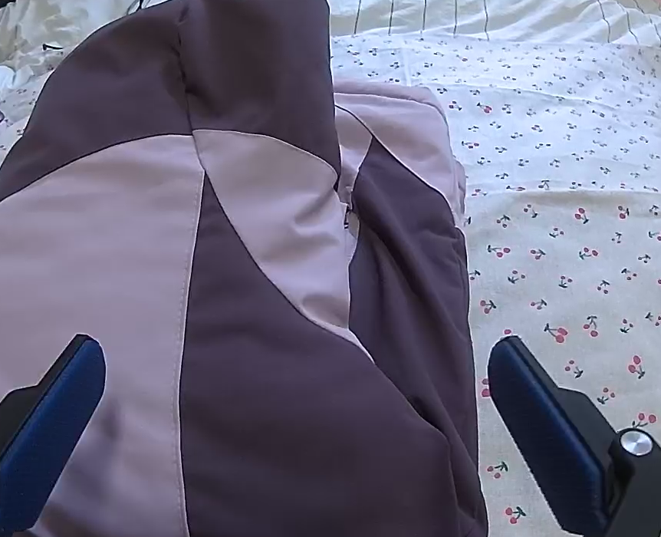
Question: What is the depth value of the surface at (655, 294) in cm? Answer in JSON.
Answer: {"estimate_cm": 32.2}

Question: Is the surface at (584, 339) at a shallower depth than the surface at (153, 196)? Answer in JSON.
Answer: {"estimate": false}

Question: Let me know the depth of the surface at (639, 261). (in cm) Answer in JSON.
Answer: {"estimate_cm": 34.7}

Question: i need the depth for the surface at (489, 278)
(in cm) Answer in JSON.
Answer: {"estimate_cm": 34.9}

